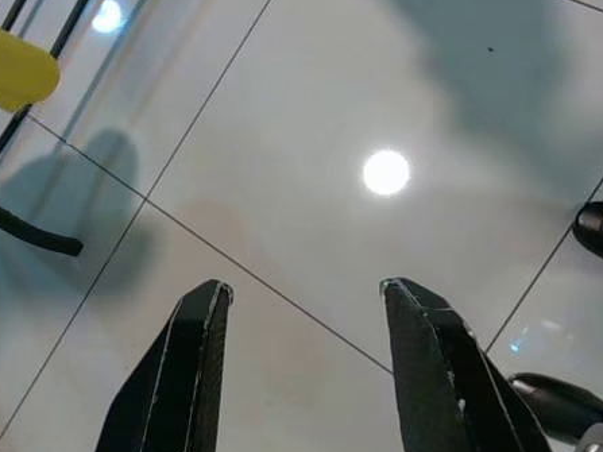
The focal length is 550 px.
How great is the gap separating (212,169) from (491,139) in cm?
39.6

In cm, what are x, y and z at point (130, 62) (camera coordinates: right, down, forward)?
(-28.6, -27.3, 89.5)

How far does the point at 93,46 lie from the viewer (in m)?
0.919

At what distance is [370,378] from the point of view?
2.356 ft

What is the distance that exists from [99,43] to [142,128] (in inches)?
7.27

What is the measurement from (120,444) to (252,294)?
28.32 inches

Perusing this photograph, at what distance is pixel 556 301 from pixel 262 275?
377 millimetres

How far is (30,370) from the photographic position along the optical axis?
862 millimetres

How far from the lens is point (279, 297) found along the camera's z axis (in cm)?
77.1

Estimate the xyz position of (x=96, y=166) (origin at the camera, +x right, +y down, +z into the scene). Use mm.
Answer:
(-340, -99, 885)

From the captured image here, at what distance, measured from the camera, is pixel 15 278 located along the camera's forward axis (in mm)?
895

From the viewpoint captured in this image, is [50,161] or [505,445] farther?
[50,161]

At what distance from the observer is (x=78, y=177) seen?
891 mm

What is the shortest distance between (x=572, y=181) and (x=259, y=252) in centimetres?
41.4

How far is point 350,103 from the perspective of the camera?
78.6 cm

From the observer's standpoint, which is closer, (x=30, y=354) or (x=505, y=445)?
(x=505, y=445)

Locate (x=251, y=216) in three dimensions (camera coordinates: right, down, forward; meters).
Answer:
(-0.074, -0.014, 0.802)

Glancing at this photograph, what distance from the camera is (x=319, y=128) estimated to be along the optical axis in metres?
0.794

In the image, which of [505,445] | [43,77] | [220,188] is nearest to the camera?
[505,445]

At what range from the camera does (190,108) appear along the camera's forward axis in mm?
854

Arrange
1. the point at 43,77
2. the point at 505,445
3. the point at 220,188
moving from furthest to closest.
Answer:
1. the point at 220,188
2. the point at 43,77
3. the point at 505,445

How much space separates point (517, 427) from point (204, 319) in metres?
0.050
